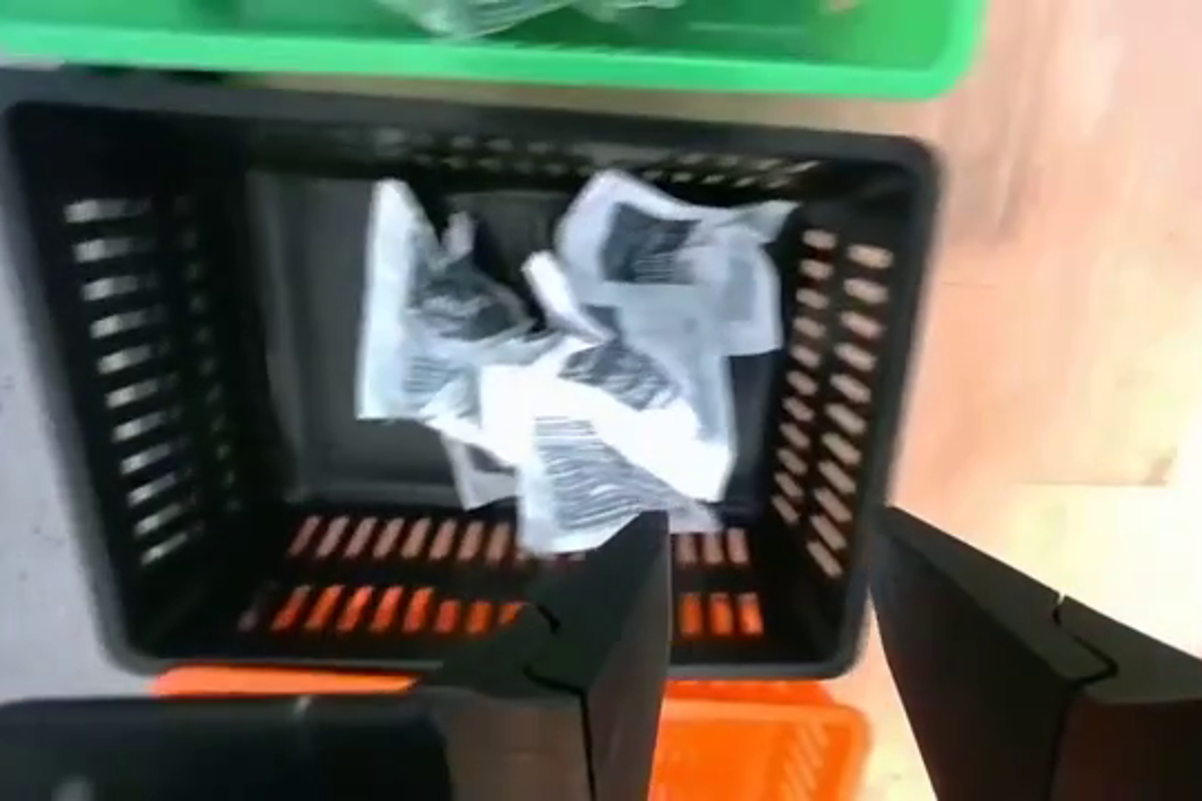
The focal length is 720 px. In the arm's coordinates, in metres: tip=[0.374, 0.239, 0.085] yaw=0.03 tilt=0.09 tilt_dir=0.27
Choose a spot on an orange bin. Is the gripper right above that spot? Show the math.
Orange bin: at (764, 742)
Going straight down, the gripper lands at: (723, 418)
Gap right in the image ≈ 0.009 m
Gap up in the image ≈ -0.079 m
Image right, in the arm's axes = (cos(yaw), sin(yaw)) = (cos(0.03), sin(0.03)) = (1.000, 0.030)
Image up, in the arm's axes = (-sin(yaw), cos(yaw)) = (-0.030, 1.000)
Move = gap right × image right + gap up × image up = 0.009 × (1.000, 0.030) + (-0.079) × (-0.030, 1.000) = (0.011, -0.079) m
Target = tip + move = (0.374, 0.239) + (0.011, -0.079) = (0.385, 0.160) m
Length of the move = √(0.011² + (-0.079)²) = 0.080 m
Lined up (within 0.02 m)? 0.080 ≥ 0.02, so no
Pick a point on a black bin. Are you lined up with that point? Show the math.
Black bin: at (283, 552)
Going straight down, the gripper lands at: (723, 418)
Gap right in the image ≈ -0.104 m
Gap up in the image ≈ -0.033 m
Image right, in the arm's axes = (cos(yaw), sin(yaw)) = (cos(0.03), sin(0.03)) = (1.000, 0.030)
Image up, in the arm's axes = (-sin(yaw), cos(yaw)) = (-0.030, 1.000)
Move = gap right × image right + gap up × image up = -0.104 × (1.000, 0.030) + (-0.033) × (-0.030, 1.000) = (-0.103, -0.036) m
Target = tip + move = (0.374, 0.239) + (-0.103, -0.036) = (0.271, 0.203) m
Length of the move = √((-0.103)² + (-0.036)²) = 0.109 m
Lined up (within 0.02 m)? 0.109 ≥ 0.02, so no
